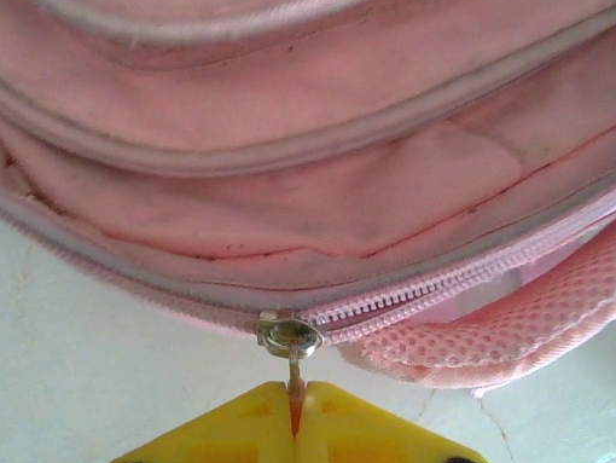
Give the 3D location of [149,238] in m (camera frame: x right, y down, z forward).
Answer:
(-0.040, 0.002, 0.119)

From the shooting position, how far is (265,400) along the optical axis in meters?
0.08

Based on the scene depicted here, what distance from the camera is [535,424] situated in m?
0.19

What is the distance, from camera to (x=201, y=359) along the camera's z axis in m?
0.16

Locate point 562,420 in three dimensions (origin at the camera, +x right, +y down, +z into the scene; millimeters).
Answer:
(103, 77, 196)

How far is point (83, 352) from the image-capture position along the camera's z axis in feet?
0.51

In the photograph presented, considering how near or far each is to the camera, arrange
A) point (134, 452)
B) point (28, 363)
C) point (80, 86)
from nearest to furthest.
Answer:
point (134, 452)
point (80, 86)
point (28, 363)

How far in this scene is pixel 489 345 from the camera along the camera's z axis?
125 mm

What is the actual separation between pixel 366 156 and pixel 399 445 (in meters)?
0.07

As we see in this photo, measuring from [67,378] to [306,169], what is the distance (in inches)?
4.18

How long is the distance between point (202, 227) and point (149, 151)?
2.3 centimetres

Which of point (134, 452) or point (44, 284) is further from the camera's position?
point (44, 284)

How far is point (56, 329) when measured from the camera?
153 millimetres

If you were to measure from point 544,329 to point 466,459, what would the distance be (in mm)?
72

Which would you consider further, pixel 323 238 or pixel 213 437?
pixel 323 238

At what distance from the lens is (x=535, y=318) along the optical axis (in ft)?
0.42

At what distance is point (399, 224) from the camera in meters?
0.12

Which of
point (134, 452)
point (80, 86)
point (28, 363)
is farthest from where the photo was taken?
point (28, 363)

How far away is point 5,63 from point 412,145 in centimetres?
10.4

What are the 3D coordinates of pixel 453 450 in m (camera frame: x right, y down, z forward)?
(0.020, 0.031, 0.067)

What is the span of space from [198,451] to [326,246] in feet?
0.20

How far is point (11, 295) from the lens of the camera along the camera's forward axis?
151 mm

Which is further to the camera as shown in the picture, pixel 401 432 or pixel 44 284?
pixel 44 284
